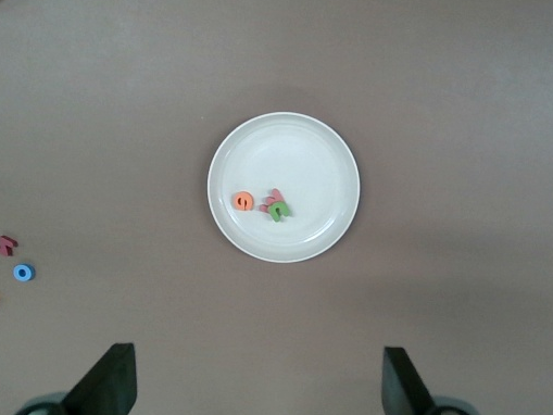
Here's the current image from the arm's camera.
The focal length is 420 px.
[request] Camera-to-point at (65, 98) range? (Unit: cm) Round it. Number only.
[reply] 56
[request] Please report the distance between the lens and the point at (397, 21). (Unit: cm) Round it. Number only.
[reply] 52
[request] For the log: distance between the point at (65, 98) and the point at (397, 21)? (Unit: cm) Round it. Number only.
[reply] 44
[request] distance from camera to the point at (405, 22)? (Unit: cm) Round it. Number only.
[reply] 52
